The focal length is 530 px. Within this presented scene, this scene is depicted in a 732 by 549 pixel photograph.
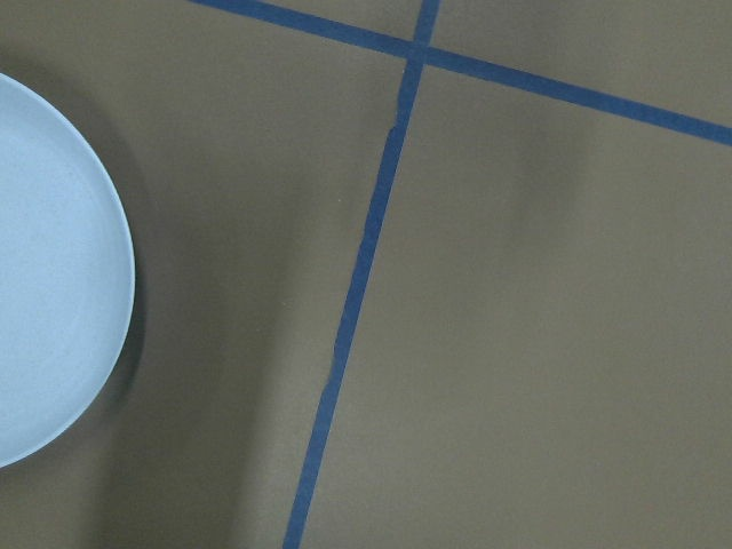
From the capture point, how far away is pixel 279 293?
1.027ft

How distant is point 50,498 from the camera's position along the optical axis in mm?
318

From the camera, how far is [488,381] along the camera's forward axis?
320 millimetres

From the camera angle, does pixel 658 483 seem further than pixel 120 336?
Yes

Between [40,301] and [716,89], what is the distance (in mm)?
416

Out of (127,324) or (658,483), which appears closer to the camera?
(127,324)

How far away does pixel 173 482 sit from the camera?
319 millimetres

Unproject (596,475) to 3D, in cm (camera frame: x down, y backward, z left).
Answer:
(12.5, -32.6, -14.1)

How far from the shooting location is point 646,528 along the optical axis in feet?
1.076

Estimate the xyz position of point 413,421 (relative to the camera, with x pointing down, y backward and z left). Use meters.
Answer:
(0.090, -0.321, -0.028)

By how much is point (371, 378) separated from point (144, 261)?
150 millimetres

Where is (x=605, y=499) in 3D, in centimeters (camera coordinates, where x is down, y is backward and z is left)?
(14.0, -32.6, -14.7)

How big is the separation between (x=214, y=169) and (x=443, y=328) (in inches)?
6.45

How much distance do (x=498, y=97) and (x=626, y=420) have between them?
21.0 centimetres

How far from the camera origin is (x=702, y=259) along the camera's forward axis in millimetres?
319

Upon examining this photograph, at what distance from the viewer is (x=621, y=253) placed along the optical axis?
317 mm

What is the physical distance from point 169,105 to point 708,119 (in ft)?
1.037

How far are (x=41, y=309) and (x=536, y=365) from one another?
0.294 m

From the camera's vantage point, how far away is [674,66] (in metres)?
0.310

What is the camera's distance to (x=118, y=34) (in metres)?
0.300

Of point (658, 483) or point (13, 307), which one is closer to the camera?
point (13, 307)
